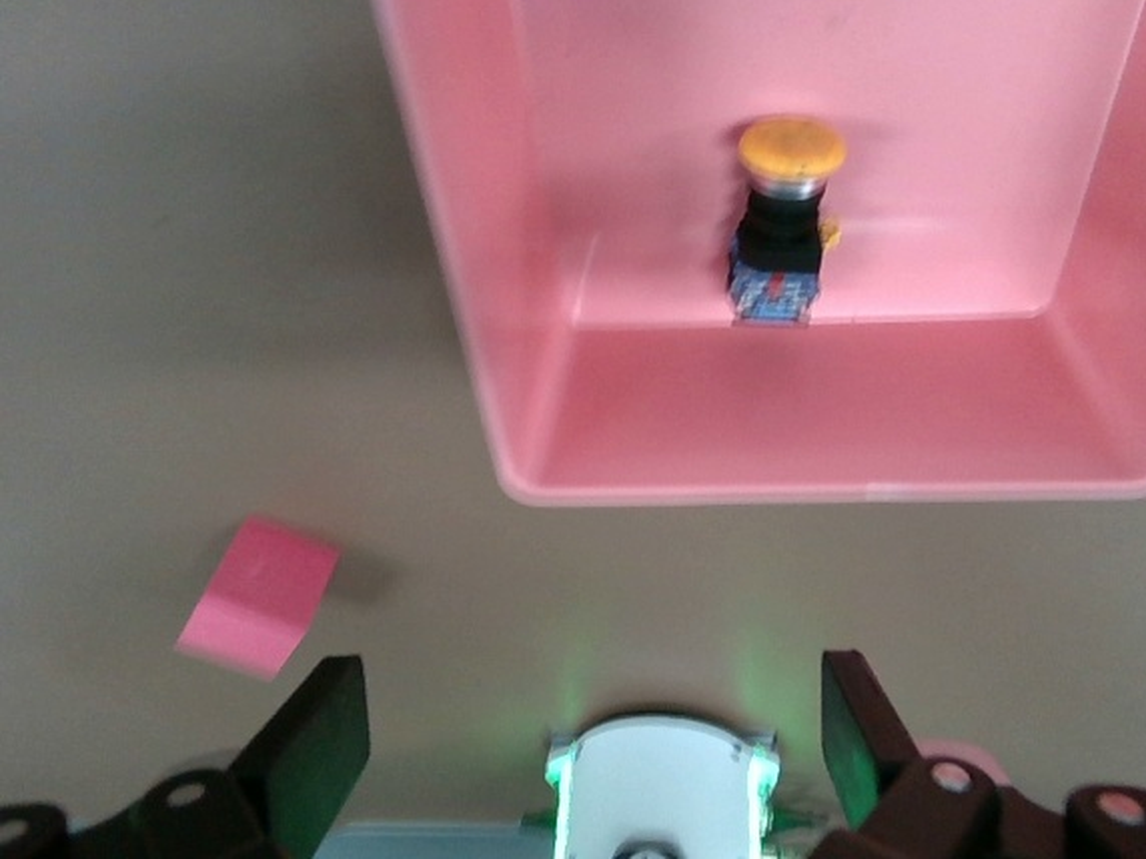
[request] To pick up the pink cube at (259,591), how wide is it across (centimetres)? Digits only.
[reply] 6.0
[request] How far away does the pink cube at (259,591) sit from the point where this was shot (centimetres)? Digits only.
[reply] 45.0
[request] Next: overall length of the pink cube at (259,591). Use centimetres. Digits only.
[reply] 8.6
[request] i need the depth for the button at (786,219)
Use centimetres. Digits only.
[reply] 29.4
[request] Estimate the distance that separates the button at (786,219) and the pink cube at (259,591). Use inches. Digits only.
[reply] 14.5
